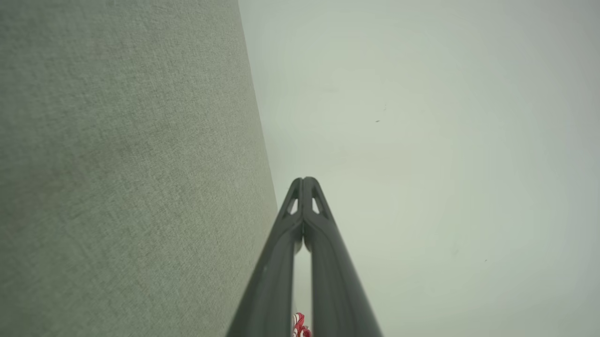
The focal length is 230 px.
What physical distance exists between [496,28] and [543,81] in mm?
141

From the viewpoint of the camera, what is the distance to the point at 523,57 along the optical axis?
405 millimetres

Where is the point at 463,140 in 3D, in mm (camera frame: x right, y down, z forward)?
(358, -82, 485)

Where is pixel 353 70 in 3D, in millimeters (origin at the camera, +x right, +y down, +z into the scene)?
(114, -230, 480)

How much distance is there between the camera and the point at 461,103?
455 mm

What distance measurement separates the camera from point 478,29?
0.404m

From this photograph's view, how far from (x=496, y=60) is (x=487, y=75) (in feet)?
0.099

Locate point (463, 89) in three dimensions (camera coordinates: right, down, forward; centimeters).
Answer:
(32.9, -18.0, 44.4)

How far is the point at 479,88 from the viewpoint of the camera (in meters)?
0.438

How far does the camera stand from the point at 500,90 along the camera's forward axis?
1.420 feet

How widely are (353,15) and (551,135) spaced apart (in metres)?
0.468

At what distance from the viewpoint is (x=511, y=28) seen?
391mm

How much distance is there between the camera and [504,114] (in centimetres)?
45.2

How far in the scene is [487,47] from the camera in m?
0.412

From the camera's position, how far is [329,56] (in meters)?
0.474

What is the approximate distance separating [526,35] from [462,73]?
12.1 cm
